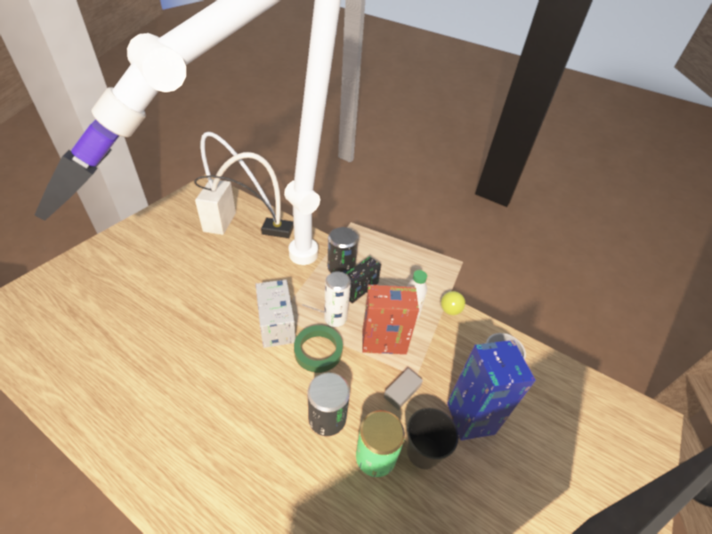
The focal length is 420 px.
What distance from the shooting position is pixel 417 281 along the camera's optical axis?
2.939 feet

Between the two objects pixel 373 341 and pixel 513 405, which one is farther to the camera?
pixel 373 341

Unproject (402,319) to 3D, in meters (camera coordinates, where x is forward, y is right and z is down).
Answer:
(0.827, 0.092, 0.103)

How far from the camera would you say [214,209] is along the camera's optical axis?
1.087 metres

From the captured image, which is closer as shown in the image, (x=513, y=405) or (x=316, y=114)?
(x=513, y=405)

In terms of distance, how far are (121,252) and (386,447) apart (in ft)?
2.738

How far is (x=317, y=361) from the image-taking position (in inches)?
33.97

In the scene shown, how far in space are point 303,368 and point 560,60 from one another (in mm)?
1909

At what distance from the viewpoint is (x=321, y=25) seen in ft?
2.408

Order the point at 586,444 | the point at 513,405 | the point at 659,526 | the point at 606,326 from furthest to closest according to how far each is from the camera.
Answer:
the point at 606,326 > the point at 586,444 > the point at 513,405 > the point at 659,526

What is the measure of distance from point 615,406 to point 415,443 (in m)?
0.438

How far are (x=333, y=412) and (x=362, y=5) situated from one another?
2125 millimetres

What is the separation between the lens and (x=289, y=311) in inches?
34.77

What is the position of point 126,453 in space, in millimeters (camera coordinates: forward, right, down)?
(736, -402, 327)

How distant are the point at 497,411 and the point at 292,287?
1.782ft

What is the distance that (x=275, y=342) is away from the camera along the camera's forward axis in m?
0.901

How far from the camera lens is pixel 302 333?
2.985 feet

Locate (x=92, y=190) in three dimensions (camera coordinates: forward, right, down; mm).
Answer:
(1807, -1138, -328)

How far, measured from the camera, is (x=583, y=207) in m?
2.594

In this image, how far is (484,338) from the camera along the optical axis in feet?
3.166

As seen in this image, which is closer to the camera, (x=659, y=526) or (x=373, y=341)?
(x=659, y=526)

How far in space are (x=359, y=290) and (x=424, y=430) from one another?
35.0 centimetres

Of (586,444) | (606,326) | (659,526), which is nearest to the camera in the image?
(659,526)
